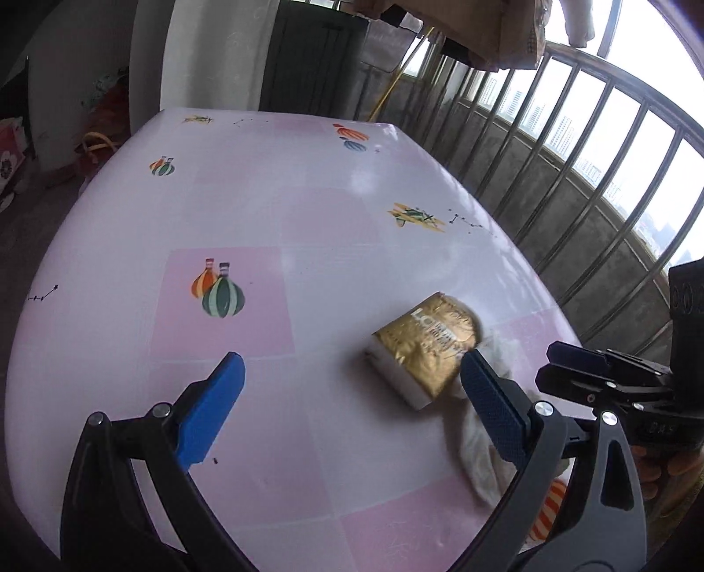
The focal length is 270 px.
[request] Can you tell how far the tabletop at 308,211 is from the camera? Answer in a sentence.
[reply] It's 0.262 metres away.
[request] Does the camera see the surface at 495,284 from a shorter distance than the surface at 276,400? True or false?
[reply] False.
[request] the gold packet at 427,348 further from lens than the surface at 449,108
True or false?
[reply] False.
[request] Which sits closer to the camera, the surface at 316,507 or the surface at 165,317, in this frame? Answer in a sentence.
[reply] It's the surface at 316,507.
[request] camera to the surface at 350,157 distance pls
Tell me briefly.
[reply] Looks like 0.382 metres.
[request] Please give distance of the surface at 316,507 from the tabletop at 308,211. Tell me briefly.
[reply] Roughly 0.247 metres.
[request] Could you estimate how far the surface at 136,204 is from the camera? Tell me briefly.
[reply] Maybe 0.203 metres.
